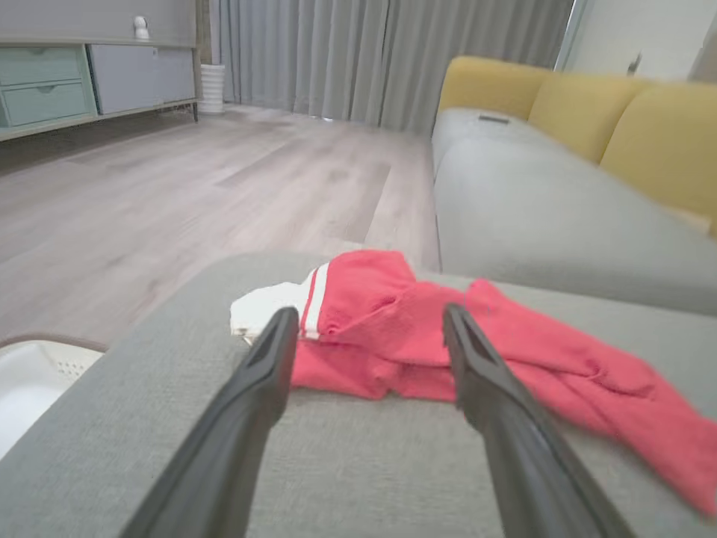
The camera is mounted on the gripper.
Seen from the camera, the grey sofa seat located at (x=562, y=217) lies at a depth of 704 mm.
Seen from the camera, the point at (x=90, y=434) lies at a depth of 216 mm.
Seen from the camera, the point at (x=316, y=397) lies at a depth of 251 mm.
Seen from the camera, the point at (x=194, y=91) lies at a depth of 2612 mm.
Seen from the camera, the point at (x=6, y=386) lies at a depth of 552 mm.
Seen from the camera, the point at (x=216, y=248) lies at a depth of 1161 mm.
